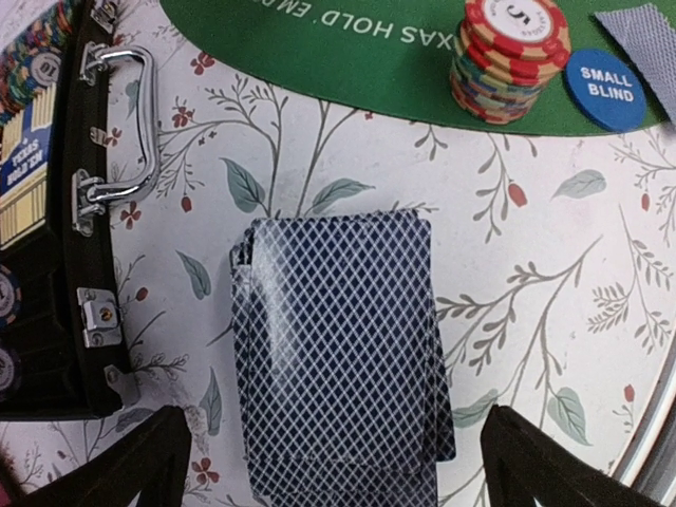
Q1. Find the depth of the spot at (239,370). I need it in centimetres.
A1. Close to 11.1 cm.

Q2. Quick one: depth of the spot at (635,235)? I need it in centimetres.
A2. Maybe 12.3 cm.

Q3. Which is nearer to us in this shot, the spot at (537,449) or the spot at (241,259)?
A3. The spot at (537,449).

